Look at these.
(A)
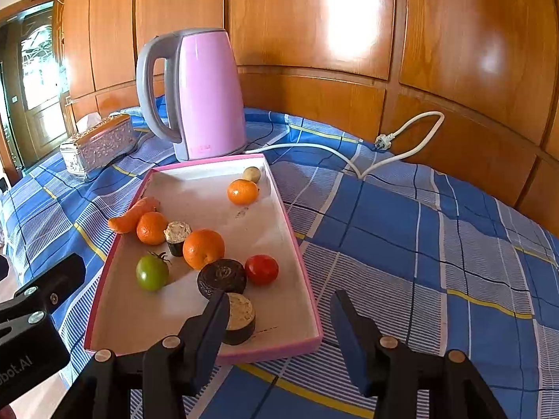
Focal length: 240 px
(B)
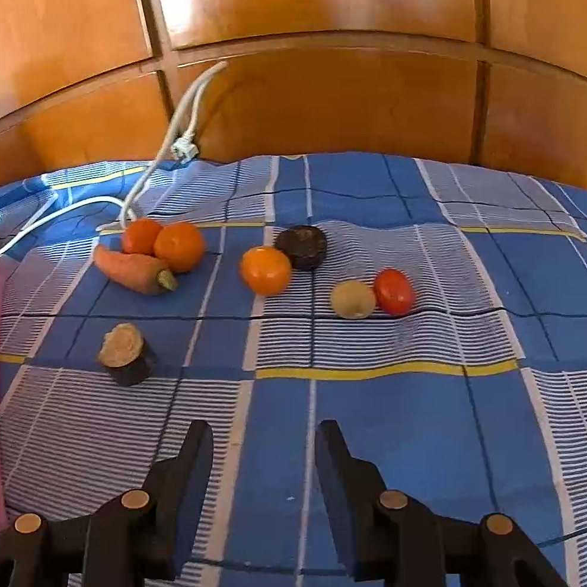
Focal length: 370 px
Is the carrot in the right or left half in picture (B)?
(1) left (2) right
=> 1
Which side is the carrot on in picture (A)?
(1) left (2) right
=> 1
